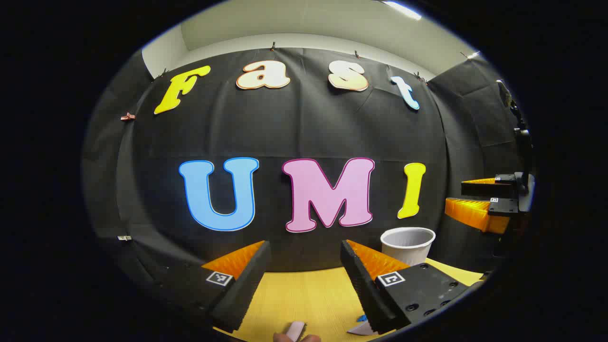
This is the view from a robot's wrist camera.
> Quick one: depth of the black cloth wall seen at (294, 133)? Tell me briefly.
47.1 cm or so.
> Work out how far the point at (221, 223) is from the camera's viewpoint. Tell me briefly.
Around 45.0 cm.
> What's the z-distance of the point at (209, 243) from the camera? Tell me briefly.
Roughly 45.2 cm.
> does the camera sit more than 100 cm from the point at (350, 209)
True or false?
False.
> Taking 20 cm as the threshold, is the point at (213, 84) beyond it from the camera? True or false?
True.
